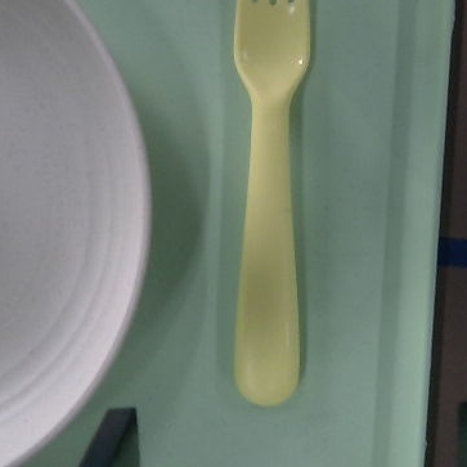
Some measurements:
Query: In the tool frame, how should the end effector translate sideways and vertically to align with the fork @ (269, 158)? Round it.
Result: Left: 0.01 meters; up: 0.07 meters.
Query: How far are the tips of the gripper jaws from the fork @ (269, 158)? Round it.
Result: 0.09 meters.
